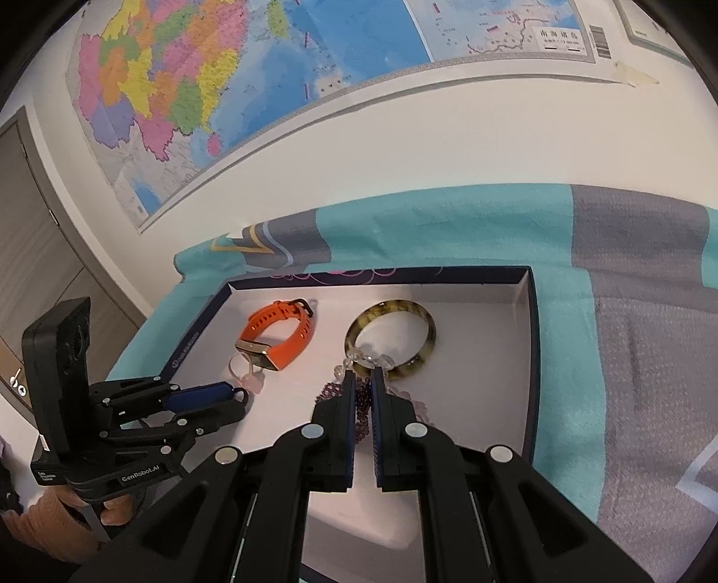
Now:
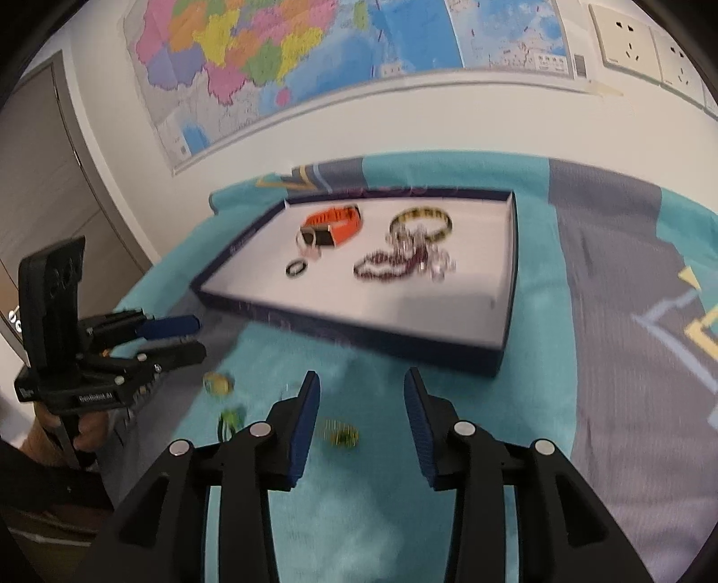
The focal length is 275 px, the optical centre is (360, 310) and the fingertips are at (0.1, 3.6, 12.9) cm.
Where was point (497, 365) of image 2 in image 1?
out of view
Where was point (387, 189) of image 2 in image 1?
[342, 270]
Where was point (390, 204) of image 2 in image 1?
[348, 295]
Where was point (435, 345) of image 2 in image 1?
out of view
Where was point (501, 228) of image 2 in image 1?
[511, 330]
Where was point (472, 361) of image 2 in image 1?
out of view
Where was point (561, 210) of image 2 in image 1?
[597, 277]
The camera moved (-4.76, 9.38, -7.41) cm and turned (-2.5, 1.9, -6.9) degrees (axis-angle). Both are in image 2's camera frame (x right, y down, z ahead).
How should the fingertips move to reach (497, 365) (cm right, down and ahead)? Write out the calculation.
In image 1: out of view, so can't triangulate
Estimated depth ~ 12.7 cm
Right of the camera ~ 7.0 cm
Down from the camera ~ 2.8 cm
Offset = (right, down, depth) - fingertips = (7.0, 2.8, 12.7) - (0.1, 3.6, 12.9) = (6.9, -0.8, -0.2) cm
Between the fingers? no
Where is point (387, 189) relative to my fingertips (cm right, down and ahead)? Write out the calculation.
In image 1: (342, 270)
Lens distortion: too large to triangulate
Estimated depth ~ 28.2 cm
Right of the camera ~ 3.0 cm
Down from the camera ~ -13.3 cm
Offset = (right, down, depth) - fingertips = (3.0, -13.3, 28.2) - (0.1, 3.6, 12.9) = (2.9, -16.9, 15.3) cm
Between the fingers? no
